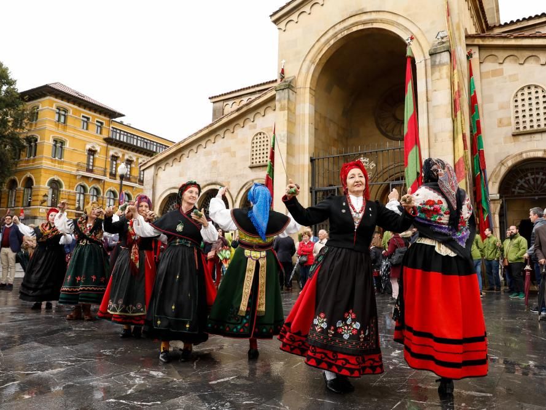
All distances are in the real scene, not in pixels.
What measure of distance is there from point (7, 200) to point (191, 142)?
28.1 meters

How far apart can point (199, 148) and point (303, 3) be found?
6.92 meters

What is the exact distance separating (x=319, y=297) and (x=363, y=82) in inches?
573

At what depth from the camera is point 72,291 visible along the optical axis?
6.24 meters

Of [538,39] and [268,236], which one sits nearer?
[268,236]

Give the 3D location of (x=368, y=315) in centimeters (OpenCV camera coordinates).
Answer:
(74, 86, 313)

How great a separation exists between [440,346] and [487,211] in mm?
9835

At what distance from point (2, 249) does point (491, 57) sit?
617 inches

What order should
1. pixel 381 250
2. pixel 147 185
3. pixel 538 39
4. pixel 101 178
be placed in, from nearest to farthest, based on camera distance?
pixel 381 250, pixel 538 39, pixel 147 185, pixel 101 178

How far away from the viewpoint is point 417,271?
3.18 metres

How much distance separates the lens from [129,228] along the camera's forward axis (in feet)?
17.6

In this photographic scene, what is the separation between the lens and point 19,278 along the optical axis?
48.8ft

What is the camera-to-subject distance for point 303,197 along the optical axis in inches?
530

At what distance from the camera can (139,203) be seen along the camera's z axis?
4.82m

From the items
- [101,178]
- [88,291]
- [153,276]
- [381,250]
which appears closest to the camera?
[153,276]

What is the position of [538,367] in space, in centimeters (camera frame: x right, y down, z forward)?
(246, 151, 370)

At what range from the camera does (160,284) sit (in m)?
4.13

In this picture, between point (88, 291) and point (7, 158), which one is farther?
point (7, 158)

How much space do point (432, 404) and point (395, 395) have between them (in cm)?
28

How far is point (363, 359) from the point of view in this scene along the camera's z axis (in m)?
3.04

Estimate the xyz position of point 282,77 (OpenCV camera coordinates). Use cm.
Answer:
(35, -446, 1425)

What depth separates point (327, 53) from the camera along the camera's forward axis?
13.9m

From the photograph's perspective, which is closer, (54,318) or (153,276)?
(153,276)
